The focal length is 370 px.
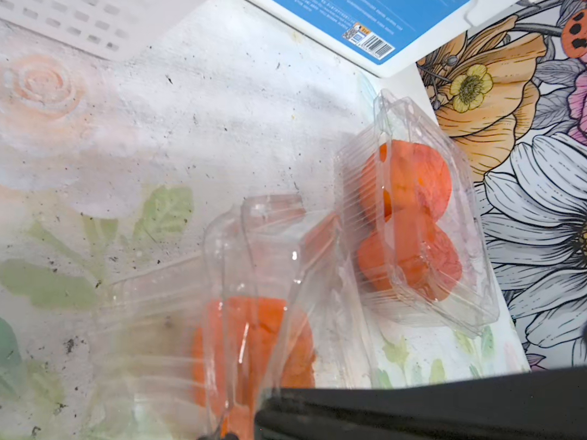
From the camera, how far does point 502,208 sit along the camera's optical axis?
2.049 feet

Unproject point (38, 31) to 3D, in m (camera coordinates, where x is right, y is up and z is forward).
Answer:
(-0.134, 0.093, 0.178)

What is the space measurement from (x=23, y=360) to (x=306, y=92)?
30.8cm

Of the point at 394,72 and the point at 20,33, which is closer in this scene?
the point at 20,33

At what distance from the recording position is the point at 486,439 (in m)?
0.080

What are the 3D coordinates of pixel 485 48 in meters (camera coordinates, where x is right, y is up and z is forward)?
(0.279, 0.239, 0.646)

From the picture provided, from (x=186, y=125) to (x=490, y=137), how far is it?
1.772 feet

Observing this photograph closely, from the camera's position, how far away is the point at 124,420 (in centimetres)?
15.1

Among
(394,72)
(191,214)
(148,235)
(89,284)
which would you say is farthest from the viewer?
(394,72)

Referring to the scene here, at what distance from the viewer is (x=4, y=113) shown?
0.511 ft

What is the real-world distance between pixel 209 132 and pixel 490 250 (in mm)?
530

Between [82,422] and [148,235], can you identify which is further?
[148,235]

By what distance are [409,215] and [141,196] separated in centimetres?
18.0

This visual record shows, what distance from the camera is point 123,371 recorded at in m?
0.157

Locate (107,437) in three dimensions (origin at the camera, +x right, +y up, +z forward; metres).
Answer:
(-0.082, -0.090, 0.143)

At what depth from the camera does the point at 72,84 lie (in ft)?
0.614

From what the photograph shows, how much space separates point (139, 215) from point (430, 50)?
0.405m

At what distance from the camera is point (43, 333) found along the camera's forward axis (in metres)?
0.138

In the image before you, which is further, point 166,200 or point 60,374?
point 166,200

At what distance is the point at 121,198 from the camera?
0.186m

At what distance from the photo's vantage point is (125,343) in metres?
0.162

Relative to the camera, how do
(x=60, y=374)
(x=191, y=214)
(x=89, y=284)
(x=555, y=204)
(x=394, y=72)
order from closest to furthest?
1. (x=60, y=374)
2. (x=89, y=284)
3. (x=191, y=214)
4. (x=394, y=72)
5. (x=555, y=204)

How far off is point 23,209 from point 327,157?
25.4cm
